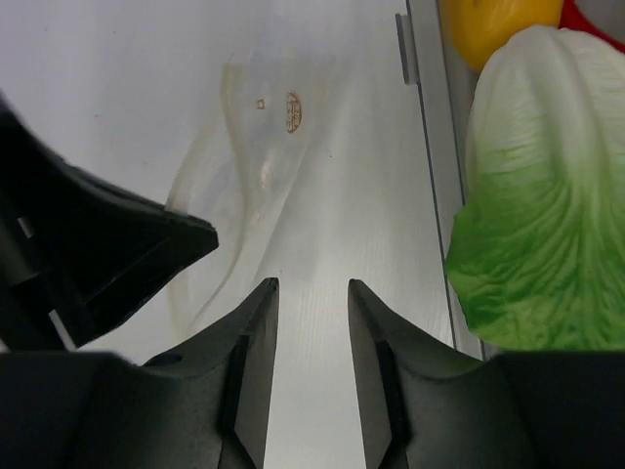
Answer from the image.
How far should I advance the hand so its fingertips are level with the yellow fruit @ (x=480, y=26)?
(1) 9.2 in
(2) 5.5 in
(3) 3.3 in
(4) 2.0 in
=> (2) 5.5 in
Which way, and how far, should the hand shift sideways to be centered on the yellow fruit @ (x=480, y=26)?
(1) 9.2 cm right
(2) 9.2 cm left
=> (1) 9.2 cm right
